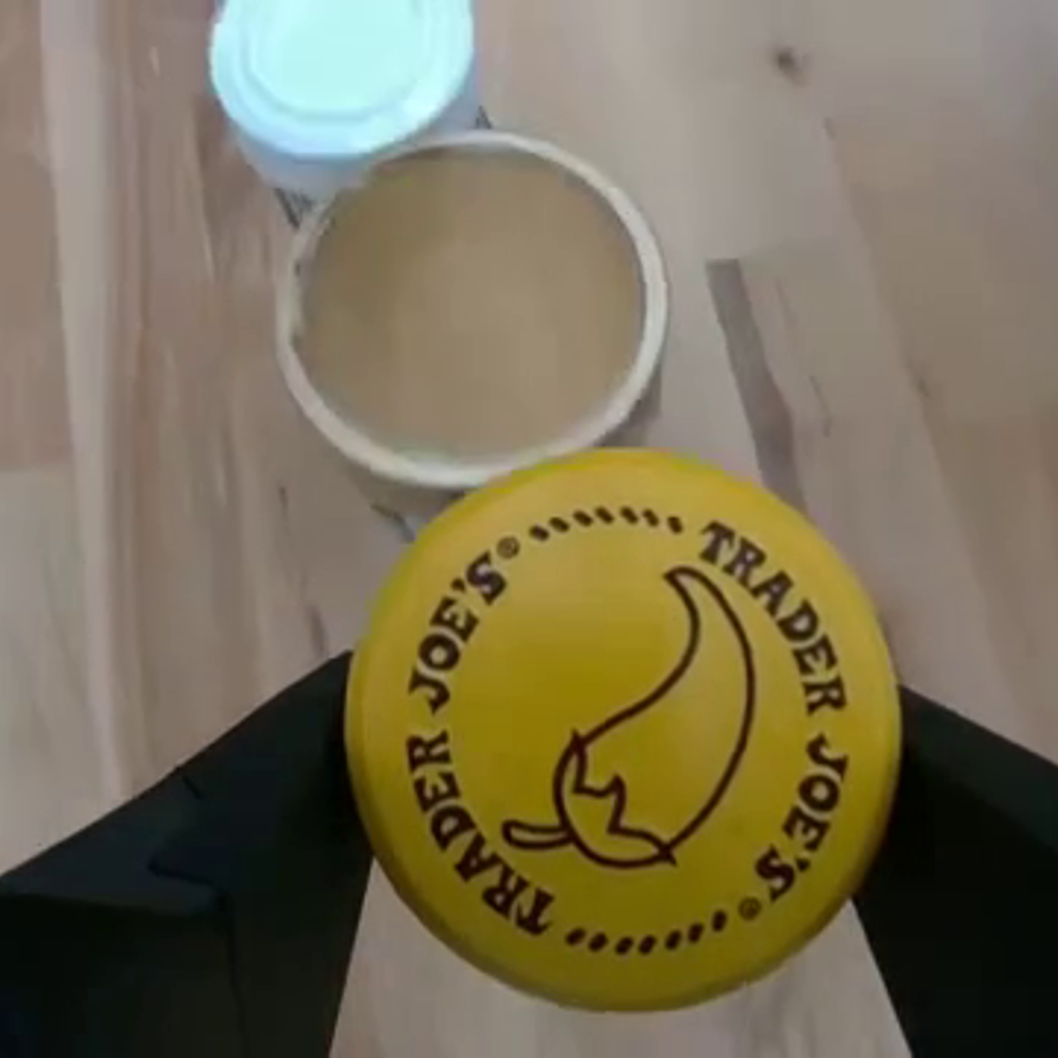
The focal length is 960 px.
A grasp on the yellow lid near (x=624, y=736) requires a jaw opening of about five centimetres.
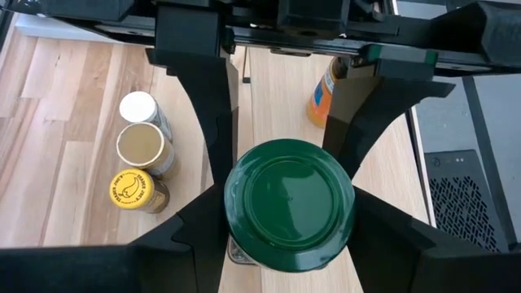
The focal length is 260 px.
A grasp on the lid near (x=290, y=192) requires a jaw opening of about four centimetres.
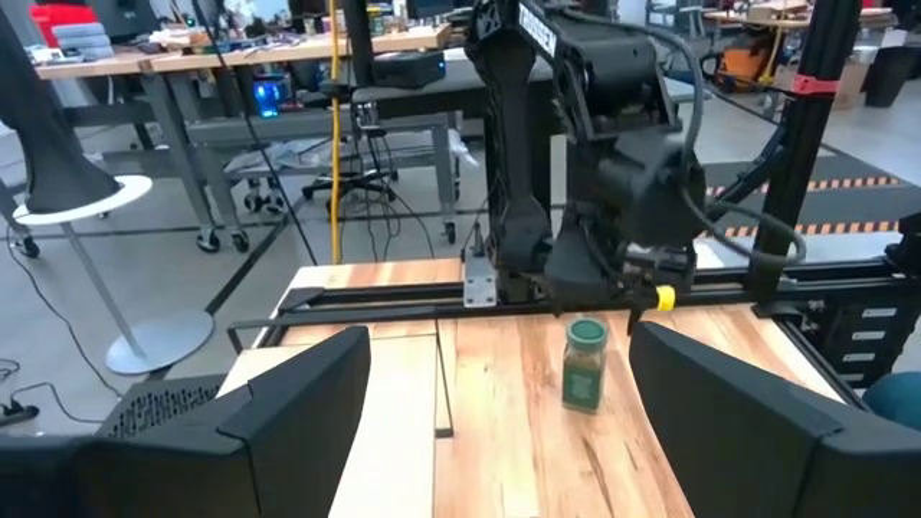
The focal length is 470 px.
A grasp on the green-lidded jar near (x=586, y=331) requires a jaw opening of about four centimetres.
